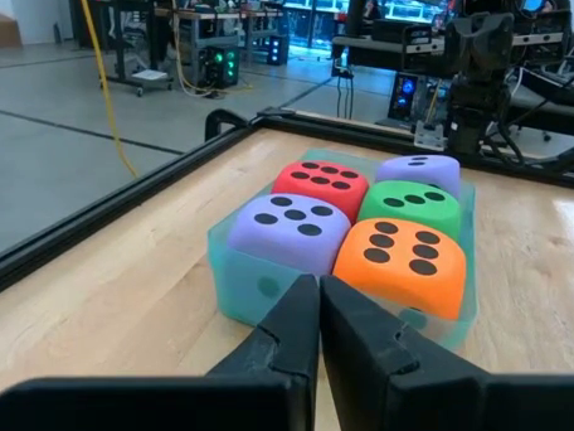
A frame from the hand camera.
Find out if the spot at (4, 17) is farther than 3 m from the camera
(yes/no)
yes
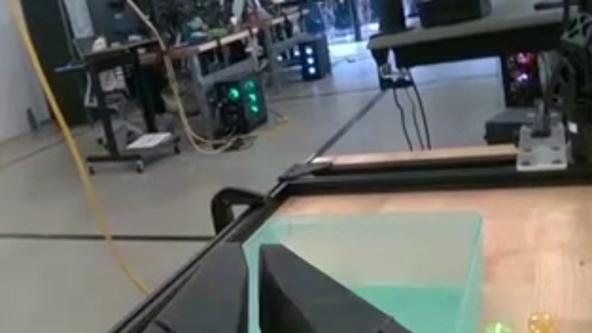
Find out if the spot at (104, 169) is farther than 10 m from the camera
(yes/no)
no
